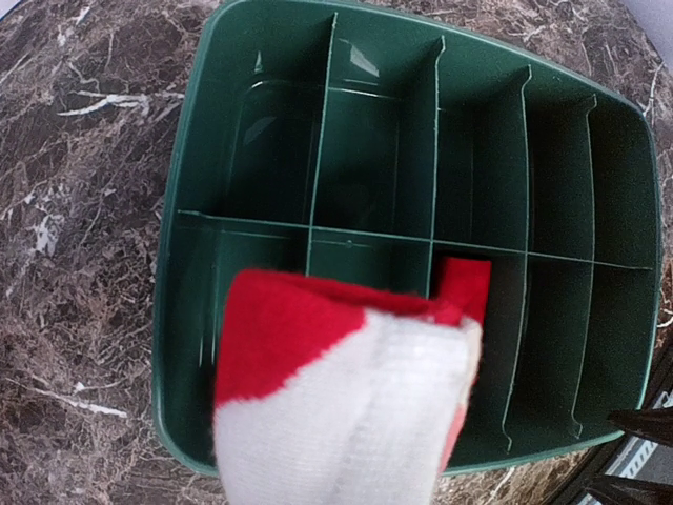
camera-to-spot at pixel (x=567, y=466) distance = 5.6 centimetres
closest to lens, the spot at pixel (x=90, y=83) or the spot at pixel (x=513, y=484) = the spot at pixel (x=513, y=484)
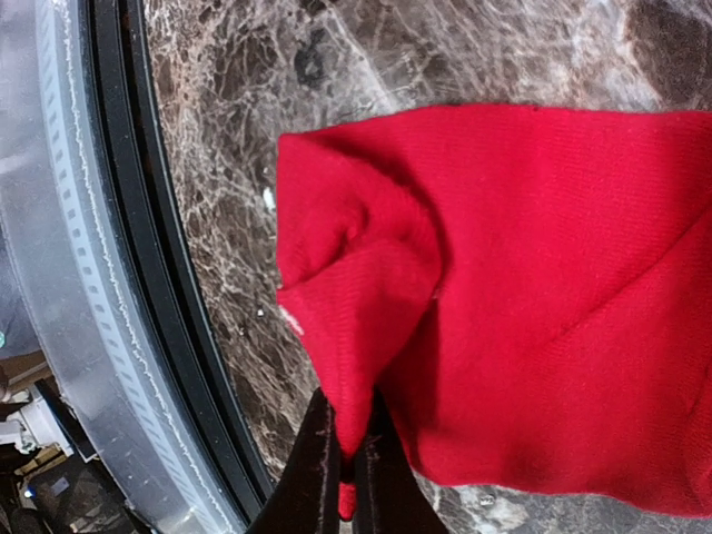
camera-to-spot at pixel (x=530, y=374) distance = 6.2 centimetres
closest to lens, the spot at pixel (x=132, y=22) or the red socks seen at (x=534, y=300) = the red socks seen at (x=534, y=300)
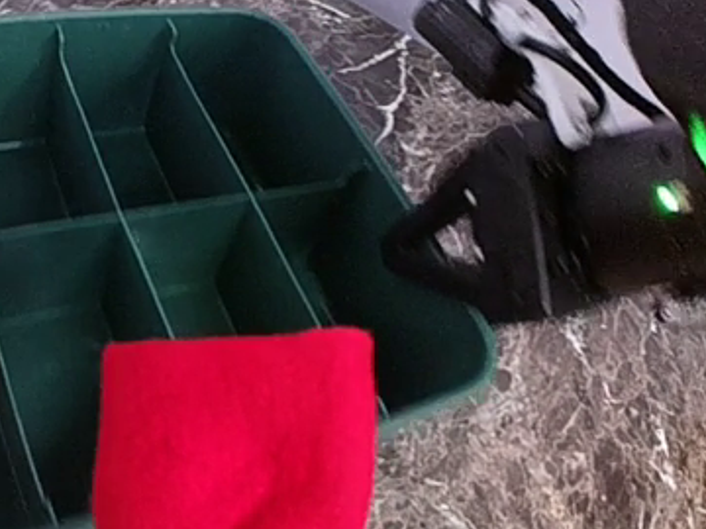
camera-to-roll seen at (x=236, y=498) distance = 7.5 centimetres
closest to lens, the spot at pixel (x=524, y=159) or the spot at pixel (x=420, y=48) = the spot at pixel (x=524, y=159)
